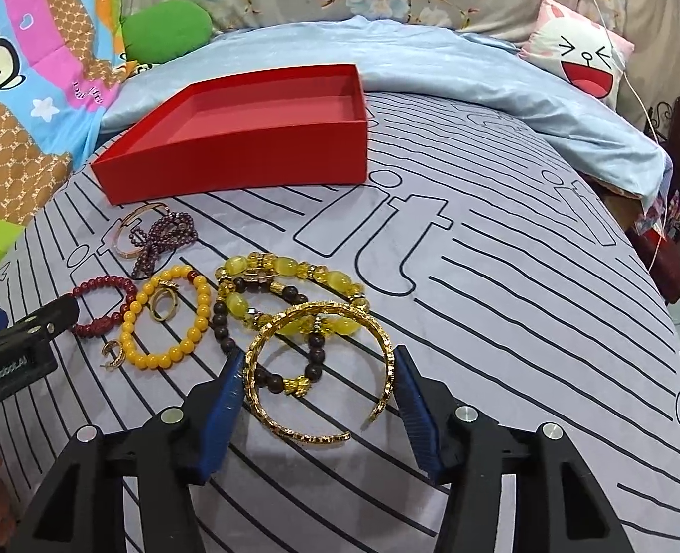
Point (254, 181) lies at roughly 22.0 centimeters from the camera.
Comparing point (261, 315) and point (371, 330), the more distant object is point (261, 315).
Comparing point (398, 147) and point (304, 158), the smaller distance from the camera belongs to point (304, 158).
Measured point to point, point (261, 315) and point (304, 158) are 11.7 centimeters apart.
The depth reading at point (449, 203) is 21.0 centimeters.
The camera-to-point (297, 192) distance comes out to 22.1 centimeters.
